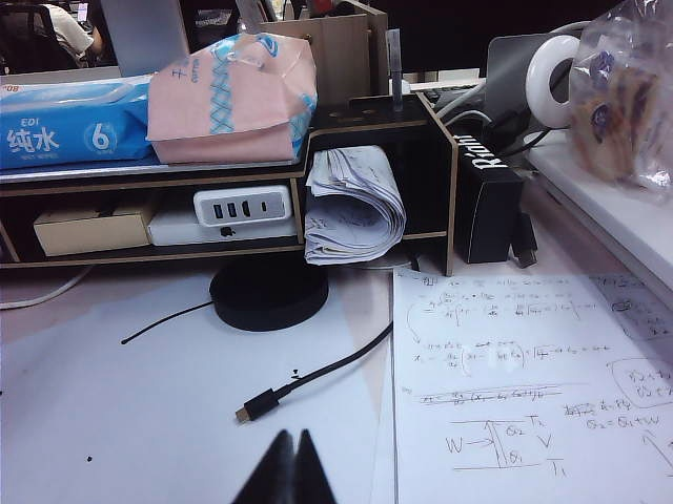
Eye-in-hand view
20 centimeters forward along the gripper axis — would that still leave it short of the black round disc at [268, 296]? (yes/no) Yes.
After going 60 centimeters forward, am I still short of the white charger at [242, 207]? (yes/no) No.
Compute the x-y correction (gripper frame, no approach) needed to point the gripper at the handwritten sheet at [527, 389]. 12.3 centimeters to the right, then 15.3 centimeters down.
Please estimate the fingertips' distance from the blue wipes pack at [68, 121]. ~36.1 centimeters.
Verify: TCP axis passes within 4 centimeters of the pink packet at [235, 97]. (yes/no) No.
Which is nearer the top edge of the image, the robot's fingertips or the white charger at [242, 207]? The white charger at [242, 207].
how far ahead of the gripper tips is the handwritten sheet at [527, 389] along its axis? ~15.5 centimeters.
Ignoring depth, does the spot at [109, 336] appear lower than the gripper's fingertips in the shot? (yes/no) No.
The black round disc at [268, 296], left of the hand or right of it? Left.
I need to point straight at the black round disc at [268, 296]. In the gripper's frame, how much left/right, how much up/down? 5.6 centimeters to the left, then 15.0 centimeters down.
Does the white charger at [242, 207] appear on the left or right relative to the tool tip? Left.
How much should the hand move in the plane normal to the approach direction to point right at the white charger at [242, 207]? 7.9 centimeters to the left, then 9.2 centimeters down.
